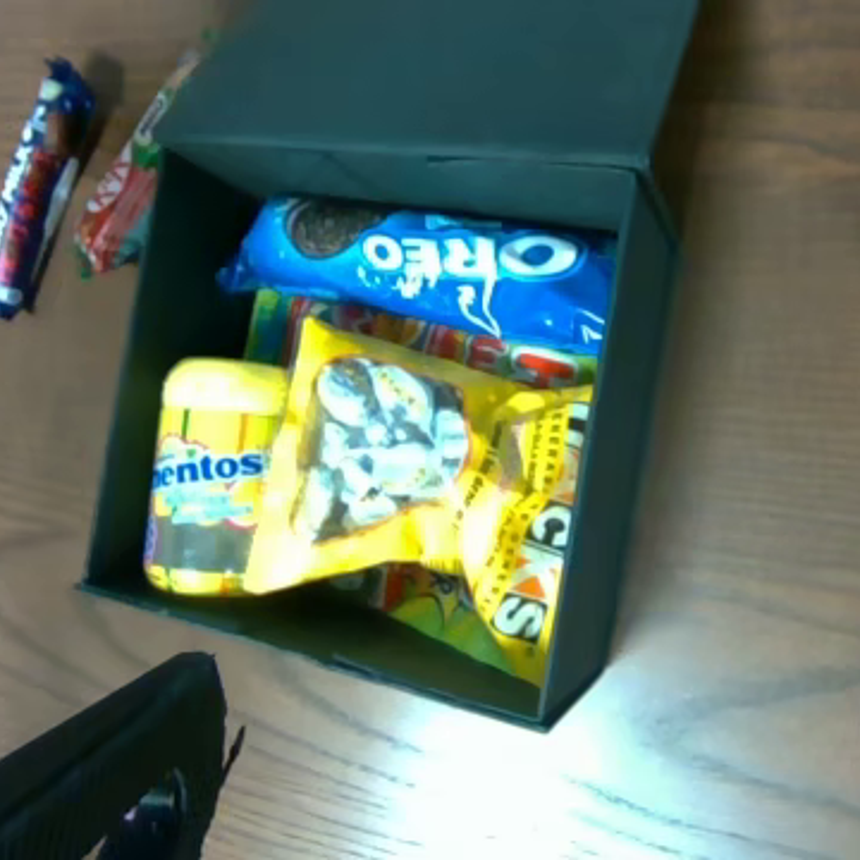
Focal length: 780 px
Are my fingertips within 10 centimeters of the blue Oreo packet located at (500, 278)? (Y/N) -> N.
